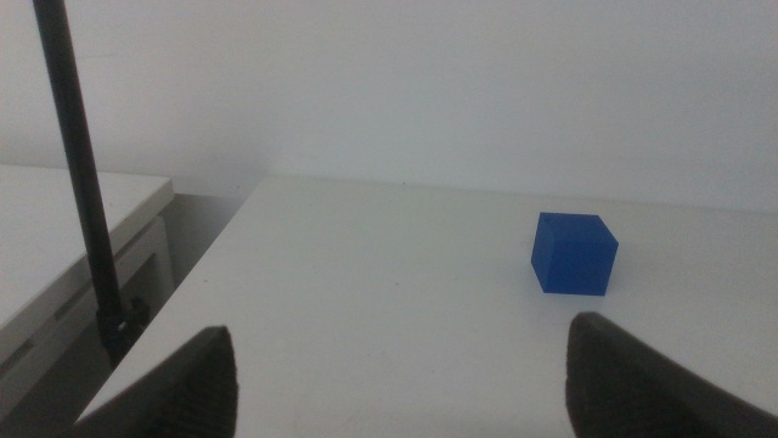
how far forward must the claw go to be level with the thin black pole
Roughly 32.2 cm
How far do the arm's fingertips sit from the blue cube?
Roughly 35.7 cm
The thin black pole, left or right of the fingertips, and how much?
Left: 24.7 cm
